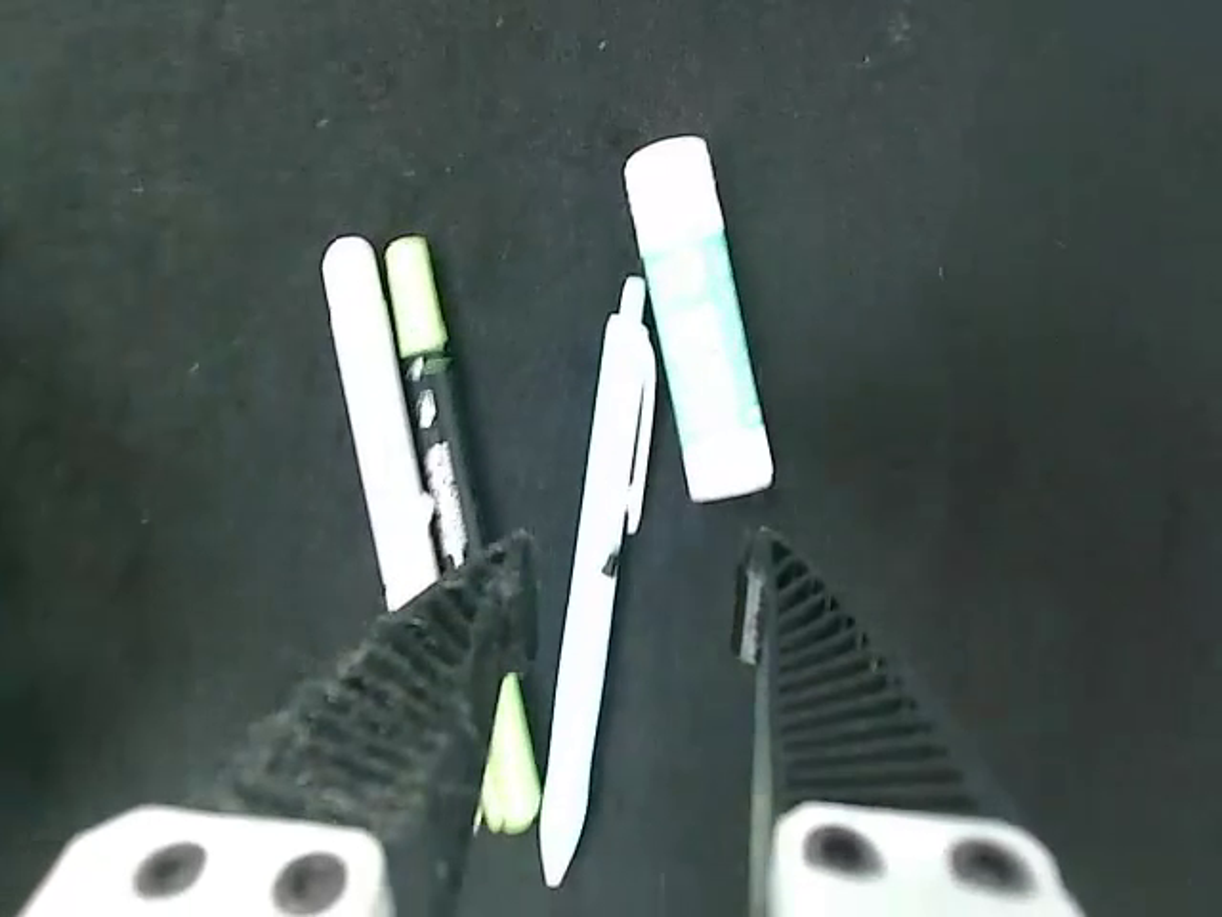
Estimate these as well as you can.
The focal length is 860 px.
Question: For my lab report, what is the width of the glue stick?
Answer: roughly 2.1 cm

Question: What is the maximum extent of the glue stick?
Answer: roughly 8.8 cm

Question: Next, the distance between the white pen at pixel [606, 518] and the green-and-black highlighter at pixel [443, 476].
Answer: roughly 4.1 cm

